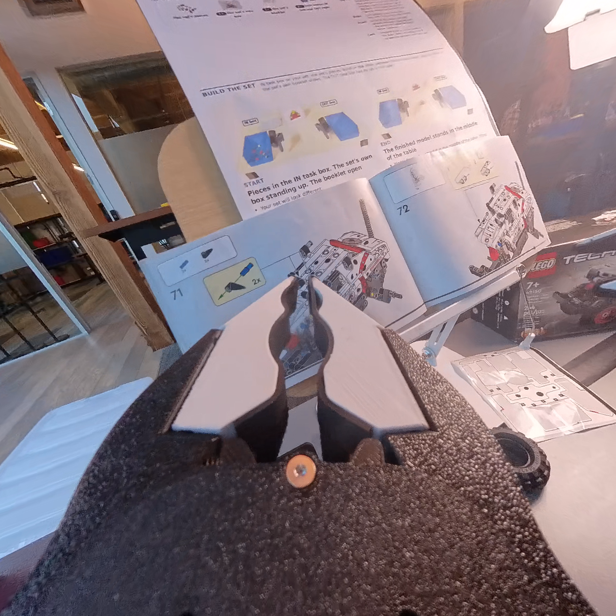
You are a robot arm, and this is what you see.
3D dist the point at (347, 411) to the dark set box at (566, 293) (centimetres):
42.8
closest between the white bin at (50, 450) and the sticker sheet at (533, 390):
sticker sheet
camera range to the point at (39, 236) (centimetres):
407.9
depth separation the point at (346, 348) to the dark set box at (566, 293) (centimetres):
25.0
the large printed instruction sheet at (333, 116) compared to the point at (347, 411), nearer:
point at (347, 411)
